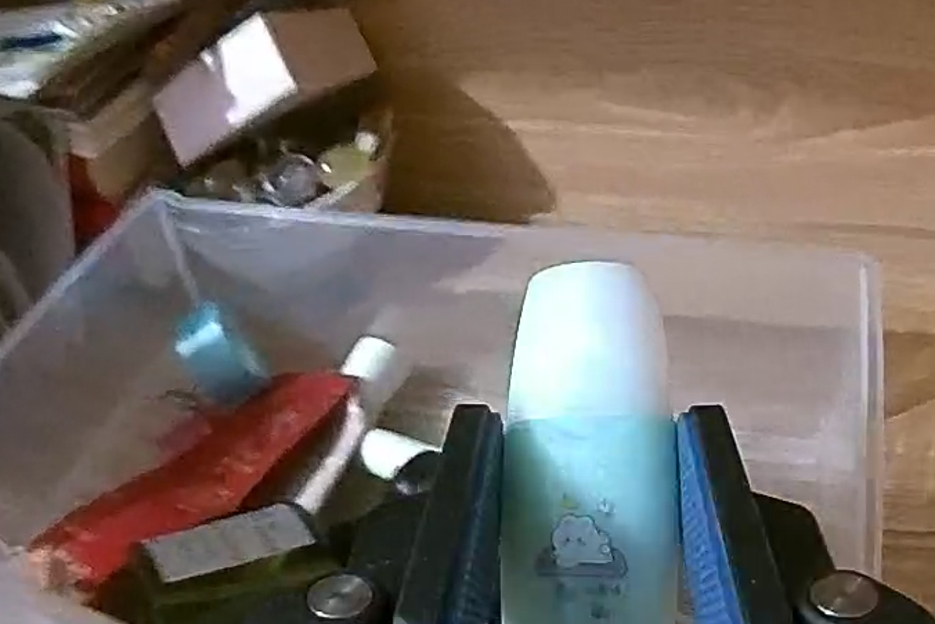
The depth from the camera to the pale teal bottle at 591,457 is 114 millimeters.
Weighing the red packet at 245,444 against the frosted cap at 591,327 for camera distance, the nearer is the frosted cap.
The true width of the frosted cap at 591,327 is 23 millimeters.
